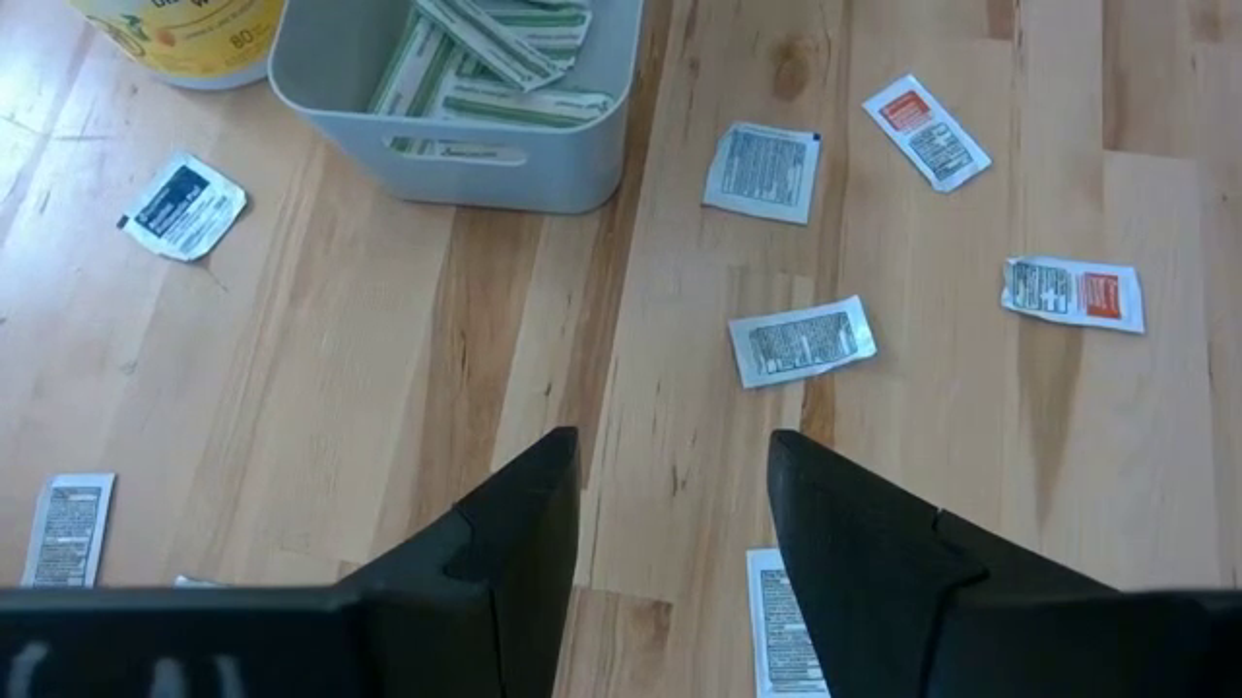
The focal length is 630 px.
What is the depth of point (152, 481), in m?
0.280
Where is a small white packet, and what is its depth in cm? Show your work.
Location: (907, 113)
Opposite edges: (887, 88), (968, 179)
Apparent span = √((968 − 887)² + (179 − 88)²) = 122 px
Physical span ≈ 6.1 cm
Distance = focal length × physical span ÷ apparent span = 630 × 6.1 ÷ 122 = 31.5 cm
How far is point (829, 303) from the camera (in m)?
0.290
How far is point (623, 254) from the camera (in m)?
0.299
